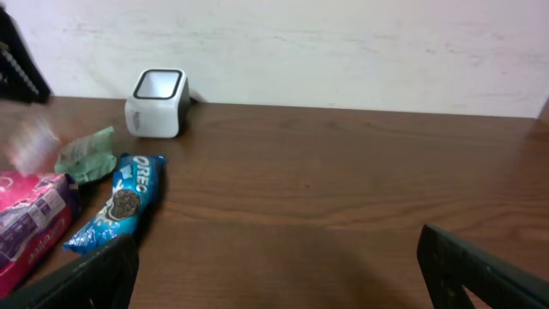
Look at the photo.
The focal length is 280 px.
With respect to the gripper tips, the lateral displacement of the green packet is twenty-four centimetres to the left.
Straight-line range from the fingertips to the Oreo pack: twenty-five centimetres.
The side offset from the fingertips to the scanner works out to nineteen centimetres to the left.
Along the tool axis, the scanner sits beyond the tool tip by thirty-seven centimetres.
